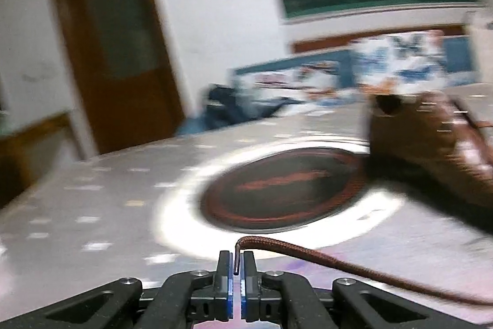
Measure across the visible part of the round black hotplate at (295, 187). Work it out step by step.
Real size: about 20.4 cm
Endpoints: (201, 211), (363, 171)
Apparent size = sqrt((363 - 201)^2 + (211 - 171)^2) = 167 px
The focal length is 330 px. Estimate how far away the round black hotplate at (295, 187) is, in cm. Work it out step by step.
Depth = focal length * real size / apparent size = 330 * 20.4 / 167 = 40.3 cm
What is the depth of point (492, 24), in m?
1.628
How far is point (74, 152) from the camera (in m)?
2.498
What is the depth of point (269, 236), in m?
0.309
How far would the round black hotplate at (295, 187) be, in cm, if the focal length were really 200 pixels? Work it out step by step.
Depth = focal length * real size / apparent size = 200 * 20.4 / 167 = 24.4 cm
